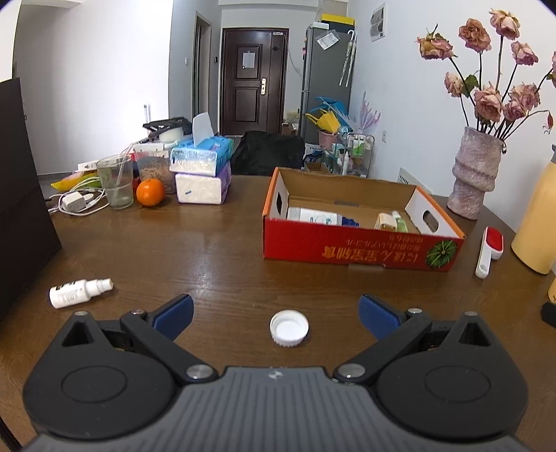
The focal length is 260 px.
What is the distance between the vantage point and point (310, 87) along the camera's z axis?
104.98 inches

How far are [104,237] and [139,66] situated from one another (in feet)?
8.677

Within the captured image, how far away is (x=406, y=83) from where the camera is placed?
135.7cm

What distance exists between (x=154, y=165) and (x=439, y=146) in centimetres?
126.4

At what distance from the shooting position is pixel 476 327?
73mm

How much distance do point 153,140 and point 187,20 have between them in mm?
2917

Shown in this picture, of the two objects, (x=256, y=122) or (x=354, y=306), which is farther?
(x=256, y=122)

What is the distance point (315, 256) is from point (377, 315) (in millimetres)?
263

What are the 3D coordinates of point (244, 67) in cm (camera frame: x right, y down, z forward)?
(-57.7, -290.0, 391.4)

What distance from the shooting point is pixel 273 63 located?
387.7 cm

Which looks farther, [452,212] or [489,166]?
[452,212]

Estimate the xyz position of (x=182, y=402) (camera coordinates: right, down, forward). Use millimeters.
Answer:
(-21, 37, 45)

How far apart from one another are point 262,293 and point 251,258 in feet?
0.240

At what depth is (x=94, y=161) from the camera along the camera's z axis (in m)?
0.531

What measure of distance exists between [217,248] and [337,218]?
19.2 centimetres

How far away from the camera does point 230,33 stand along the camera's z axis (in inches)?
139.67

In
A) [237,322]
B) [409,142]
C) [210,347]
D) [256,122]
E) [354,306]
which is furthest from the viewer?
[256,122]

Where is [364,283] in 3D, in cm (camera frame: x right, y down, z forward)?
(12.3, 7.3, 35.1)

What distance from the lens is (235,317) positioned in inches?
11.39

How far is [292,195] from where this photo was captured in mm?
566

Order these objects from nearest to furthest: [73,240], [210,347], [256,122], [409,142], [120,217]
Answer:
[210,347] < [73,240] < [120,217] < [409,142] < [256,122]

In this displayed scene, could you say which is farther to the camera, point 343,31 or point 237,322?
point 343,31

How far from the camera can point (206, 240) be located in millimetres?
419
